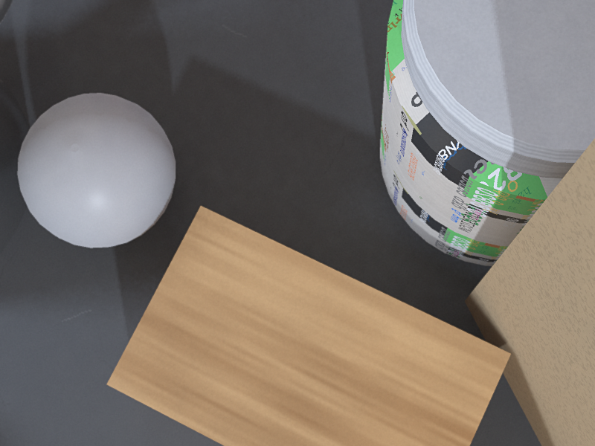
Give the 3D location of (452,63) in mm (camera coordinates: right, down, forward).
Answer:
(30, -31, 181)

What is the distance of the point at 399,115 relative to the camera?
0.682 feet

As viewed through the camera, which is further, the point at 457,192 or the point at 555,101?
the point at 457,192

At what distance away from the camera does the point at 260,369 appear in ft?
0.800

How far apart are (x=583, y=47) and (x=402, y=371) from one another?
0.099 m

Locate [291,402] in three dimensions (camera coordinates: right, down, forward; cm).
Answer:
(-0.1, 4.7, 24.1)

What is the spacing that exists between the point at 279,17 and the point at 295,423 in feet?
0.440

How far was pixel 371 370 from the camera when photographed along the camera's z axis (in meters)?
0.242

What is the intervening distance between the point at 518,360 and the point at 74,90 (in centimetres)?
16.3

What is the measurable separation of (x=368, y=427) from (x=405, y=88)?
0.091m

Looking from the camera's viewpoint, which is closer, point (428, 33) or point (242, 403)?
point (428, 33)

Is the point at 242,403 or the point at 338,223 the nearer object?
the point at 242,403

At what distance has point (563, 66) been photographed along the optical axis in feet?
0.589

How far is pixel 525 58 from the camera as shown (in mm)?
180

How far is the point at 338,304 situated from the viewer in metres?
0.246

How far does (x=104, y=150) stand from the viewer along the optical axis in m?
0.249

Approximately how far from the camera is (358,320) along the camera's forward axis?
0.245 meters
